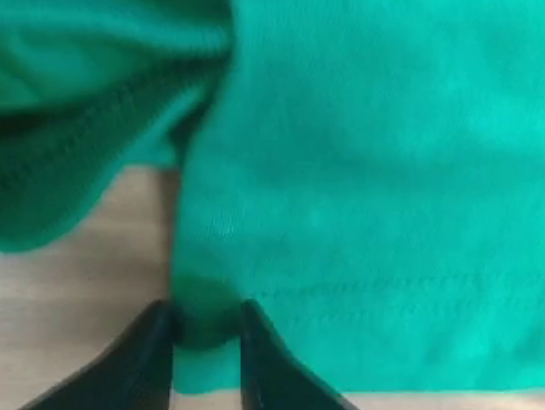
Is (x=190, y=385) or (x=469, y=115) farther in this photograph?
(x=190, y=385)

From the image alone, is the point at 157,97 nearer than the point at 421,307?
Yes

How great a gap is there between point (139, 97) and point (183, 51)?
0.011 m

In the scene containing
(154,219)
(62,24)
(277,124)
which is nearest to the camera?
(62,24)

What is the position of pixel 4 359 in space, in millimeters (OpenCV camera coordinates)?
(-57, 33, 147)

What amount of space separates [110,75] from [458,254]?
81 millimetres

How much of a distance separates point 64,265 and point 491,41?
8.9 cm

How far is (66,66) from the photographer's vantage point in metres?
0.111

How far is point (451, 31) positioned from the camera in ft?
0.376

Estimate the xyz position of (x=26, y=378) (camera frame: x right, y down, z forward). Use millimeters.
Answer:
(-53, 37, 150)

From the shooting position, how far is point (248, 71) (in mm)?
111

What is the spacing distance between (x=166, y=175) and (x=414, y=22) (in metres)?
0.055

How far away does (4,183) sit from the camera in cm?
11.1

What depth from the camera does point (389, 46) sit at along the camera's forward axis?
11.3cm

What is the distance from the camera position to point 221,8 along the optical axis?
0.110m

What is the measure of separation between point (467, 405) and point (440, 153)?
0.080 meters

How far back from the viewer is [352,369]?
16.0cm

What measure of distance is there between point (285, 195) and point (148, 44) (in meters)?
0.041

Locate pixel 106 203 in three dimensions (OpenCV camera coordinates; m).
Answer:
(-0.033, 0.000, 0.139)

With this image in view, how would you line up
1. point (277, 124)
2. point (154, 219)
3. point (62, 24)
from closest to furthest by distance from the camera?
point (62, 24) < point (277, 124) < point (154, 219)

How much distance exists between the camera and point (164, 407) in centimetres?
11.9

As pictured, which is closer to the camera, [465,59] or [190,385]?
[465,59]

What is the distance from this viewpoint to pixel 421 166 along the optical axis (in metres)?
0.132
